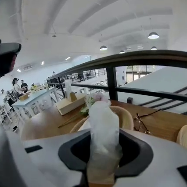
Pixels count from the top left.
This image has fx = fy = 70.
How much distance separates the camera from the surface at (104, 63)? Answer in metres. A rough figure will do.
Somewhere near 0.42 m.

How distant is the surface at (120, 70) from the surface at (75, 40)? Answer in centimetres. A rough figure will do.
Roughly 568 cm.

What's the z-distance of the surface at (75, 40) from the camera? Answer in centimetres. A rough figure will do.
The camera is 373 cm from the surface at (75, 40).

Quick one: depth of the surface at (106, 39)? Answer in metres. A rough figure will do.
It's about 4.11 m away.

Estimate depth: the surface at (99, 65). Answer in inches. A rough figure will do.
Close to 18 in.

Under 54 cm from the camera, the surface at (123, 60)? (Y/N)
Y

